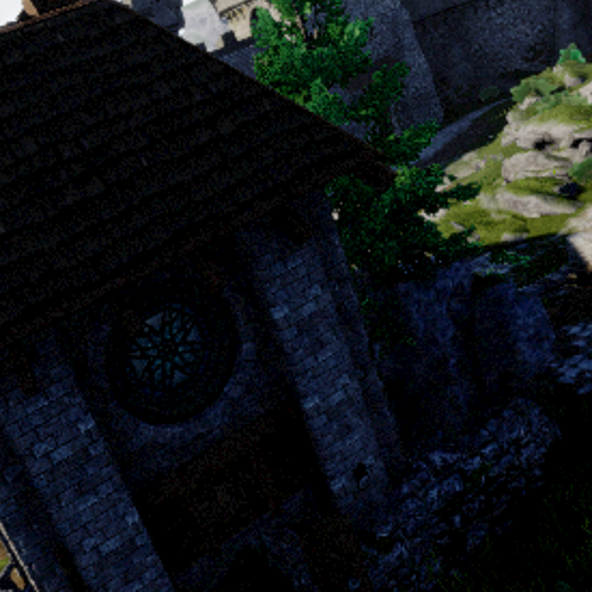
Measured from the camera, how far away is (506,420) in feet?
41.5

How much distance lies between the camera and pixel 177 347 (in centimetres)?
939

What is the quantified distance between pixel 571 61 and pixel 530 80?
619cm

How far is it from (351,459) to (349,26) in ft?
24.2

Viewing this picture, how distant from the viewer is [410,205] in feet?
43.7

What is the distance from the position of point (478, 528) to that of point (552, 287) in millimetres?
7920

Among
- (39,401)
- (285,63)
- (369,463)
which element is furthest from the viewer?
(285,63)

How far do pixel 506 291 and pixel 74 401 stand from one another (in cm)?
782

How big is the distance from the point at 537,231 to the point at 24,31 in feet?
70.2

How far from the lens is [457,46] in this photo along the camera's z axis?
209ft

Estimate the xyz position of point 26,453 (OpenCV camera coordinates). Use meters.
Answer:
(-3.22, 1.88, 7.73)

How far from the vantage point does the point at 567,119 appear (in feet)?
106

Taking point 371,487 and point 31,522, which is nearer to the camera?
point 31,522

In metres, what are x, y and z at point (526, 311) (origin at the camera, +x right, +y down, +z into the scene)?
(3.75, 0.29, 12.43)

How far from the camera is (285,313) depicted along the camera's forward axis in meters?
9.63

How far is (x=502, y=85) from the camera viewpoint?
207ft

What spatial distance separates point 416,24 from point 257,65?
53153 mm

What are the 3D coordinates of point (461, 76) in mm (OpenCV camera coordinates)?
(13690, -18877, 63781)

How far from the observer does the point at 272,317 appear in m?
9.61

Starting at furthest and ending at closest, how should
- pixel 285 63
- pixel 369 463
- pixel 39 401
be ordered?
pixel 285 63 > pixel 369 463 > pixel 39 401

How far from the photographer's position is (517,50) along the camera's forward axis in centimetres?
6280
